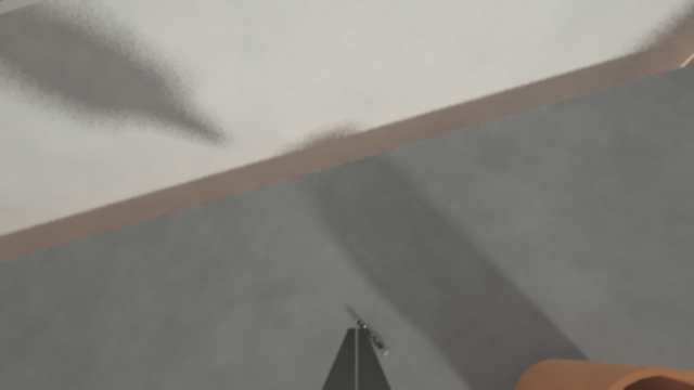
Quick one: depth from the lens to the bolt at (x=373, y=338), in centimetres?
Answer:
It's about 23.7 centimetres away.
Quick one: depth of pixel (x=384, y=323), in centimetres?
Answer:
It's about 24.6 centimetres away.
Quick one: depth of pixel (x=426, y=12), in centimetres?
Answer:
It's about 25.7 centimetres away.
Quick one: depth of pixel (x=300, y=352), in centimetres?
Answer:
It's about 24.5 centimetres away.
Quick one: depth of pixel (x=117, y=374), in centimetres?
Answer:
It's about 26.0 centimetres away.
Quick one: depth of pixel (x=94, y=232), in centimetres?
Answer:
It's about 42.9 centimetres away.
